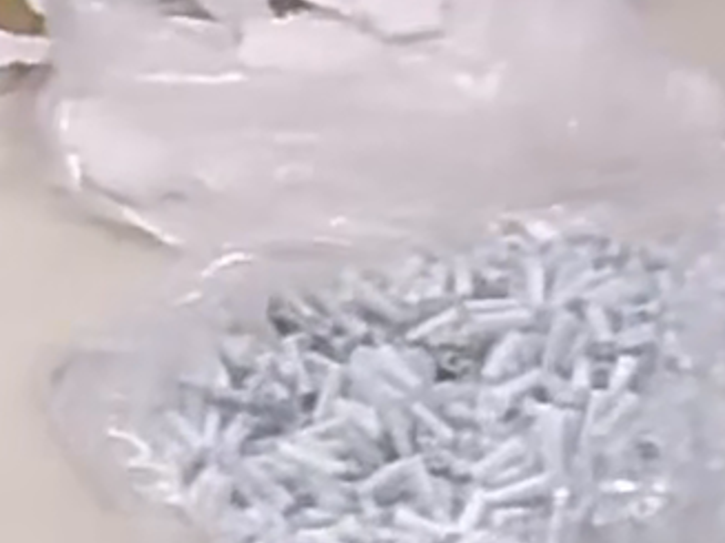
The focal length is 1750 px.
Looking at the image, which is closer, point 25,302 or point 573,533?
point 573,533

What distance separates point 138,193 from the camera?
35.29 inches

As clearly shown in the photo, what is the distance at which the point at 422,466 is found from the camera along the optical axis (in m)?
0.720

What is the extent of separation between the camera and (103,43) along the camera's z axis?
0.835m

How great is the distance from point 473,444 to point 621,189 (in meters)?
0.166

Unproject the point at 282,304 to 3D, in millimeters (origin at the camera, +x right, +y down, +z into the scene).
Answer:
(-35, 15, 767)

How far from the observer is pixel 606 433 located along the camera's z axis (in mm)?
702

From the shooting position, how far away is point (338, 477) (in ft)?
2.392

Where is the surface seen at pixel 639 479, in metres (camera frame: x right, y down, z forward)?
(0.106, 0.080, 0.681)

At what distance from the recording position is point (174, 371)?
2.434 ft

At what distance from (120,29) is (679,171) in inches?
10.94

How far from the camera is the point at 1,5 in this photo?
1087mm

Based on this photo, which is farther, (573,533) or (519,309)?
(519,309)

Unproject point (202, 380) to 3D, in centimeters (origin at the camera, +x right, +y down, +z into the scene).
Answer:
(-6.7, 4.6, 73.8)

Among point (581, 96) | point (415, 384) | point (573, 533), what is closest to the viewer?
point (573, 533)

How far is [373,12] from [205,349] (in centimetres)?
30.0

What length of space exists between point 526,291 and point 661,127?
162 mm

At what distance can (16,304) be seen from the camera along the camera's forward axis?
33.12 inches

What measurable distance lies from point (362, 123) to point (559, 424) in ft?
0.603

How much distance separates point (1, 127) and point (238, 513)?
12.96 inches

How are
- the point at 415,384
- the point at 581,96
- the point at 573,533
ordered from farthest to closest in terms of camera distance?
the point at 581,96 → the point at 415,384 → the point at 573,533

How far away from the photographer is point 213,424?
735mm
